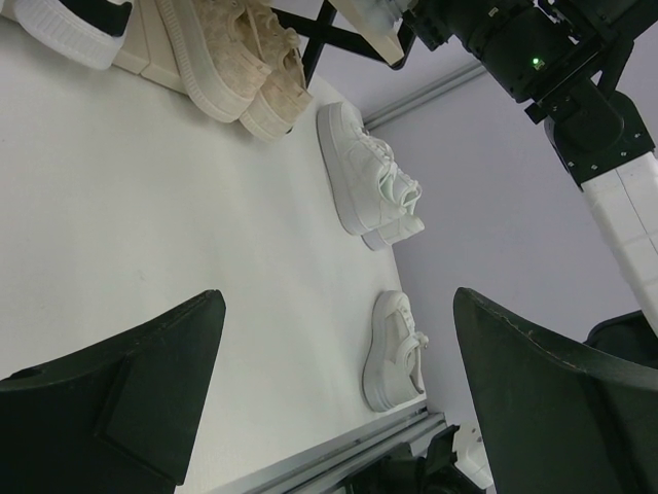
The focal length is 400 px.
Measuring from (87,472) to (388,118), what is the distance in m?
1.053

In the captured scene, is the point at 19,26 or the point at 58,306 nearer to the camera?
the point at 58,306

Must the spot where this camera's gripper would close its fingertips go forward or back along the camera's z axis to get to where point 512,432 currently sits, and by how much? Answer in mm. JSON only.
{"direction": "back", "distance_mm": 51}

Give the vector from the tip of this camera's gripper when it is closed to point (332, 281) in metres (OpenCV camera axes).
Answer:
(-0.004, 0.035, 0.504)

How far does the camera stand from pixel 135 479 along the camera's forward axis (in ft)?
0.285

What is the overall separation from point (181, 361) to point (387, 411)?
1.902 ft

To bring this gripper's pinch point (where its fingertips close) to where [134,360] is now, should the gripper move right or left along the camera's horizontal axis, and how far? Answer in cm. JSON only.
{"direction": "left", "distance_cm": 4.4}

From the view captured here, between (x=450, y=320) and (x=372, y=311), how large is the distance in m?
0.243

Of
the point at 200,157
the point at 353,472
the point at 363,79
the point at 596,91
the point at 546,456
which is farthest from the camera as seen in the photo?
the point at 363,79

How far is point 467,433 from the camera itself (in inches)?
20.78

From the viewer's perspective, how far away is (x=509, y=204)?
86.1cm

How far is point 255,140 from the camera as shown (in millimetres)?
592

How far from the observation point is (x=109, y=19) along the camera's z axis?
0.316 metres

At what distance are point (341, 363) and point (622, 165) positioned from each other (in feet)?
1.421

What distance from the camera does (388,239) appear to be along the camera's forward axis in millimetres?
786

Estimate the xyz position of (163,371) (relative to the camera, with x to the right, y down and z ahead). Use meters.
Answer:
(-0.043, 0.031, 0.101)

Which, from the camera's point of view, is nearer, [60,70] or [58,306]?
[58,306]

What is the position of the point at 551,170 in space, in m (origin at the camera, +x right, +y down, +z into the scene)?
(0.450, -0.160, 0.825)

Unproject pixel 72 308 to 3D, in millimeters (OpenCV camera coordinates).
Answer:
(-206, 48, 313)

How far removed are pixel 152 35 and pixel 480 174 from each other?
70.8 cm

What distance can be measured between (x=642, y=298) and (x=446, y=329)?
55.3 centimetres

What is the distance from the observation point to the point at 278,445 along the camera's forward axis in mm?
448

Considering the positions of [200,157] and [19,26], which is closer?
[19,26]

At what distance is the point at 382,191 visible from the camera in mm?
746

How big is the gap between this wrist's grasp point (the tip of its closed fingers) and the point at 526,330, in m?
0.069

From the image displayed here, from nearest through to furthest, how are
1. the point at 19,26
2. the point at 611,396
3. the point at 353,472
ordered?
1. the point at 611,396
2. the point at 19,26
3. the point at 353,472

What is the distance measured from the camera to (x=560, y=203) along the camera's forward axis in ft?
2.652
